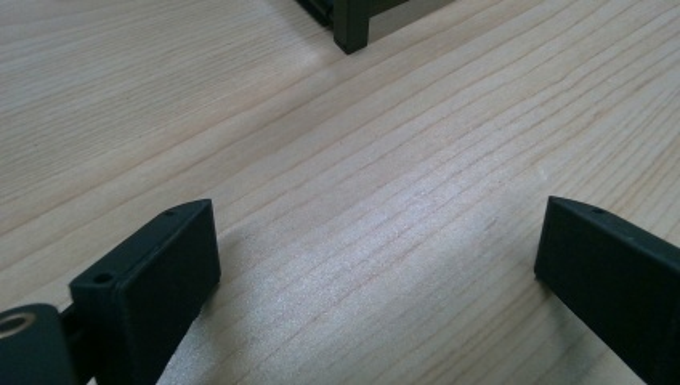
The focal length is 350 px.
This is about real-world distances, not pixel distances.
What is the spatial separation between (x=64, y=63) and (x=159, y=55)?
0.05 meters

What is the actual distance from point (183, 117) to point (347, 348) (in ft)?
0.41

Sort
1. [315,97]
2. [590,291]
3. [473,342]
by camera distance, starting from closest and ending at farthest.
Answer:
[590,291] < [473,342] < [315,97]

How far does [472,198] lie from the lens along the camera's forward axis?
0.469 feet

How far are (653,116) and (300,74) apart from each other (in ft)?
0.56

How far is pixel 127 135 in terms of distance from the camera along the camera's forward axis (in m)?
0.16

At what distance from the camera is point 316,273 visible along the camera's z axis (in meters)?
0.13

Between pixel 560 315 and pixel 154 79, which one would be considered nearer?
pixel 560 315

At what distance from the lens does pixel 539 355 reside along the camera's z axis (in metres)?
0.12

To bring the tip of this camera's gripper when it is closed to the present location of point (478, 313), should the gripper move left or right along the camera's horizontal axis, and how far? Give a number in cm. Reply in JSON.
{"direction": "right", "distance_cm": 3.9}

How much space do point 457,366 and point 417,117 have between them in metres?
0.10

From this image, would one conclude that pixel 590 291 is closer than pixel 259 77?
Yes

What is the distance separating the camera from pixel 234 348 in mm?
117

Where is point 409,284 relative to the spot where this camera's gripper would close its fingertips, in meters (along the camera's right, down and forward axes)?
(0.016, 0.026, 0.014)

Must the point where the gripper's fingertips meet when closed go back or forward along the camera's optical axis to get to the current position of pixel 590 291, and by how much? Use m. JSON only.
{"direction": "back", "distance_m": 0.033}

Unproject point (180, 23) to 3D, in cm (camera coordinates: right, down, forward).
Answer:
(-8.8, -9.4, 19.1)

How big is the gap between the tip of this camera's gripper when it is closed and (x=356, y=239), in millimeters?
24

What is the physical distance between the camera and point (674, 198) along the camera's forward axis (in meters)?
0.14

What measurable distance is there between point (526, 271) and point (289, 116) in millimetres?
118

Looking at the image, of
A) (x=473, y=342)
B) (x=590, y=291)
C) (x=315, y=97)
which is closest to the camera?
(x=590, y=291)

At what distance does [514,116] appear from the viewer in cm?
16.2

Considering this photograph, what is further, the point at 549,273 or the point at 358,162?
the point at 358,162

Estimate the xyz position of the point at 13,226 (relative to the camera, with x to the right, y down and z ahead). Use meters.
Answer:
(-0.130, 0.014, 0.137)

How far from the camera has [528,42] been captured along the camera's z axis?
184 mm

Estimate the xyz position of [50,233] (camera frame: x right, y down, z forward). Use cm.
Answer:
(-11.4, 1.6, 13.6)

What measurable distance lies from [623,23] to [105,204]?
0.906ft

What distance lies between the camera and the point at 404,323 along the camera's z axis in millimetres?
121
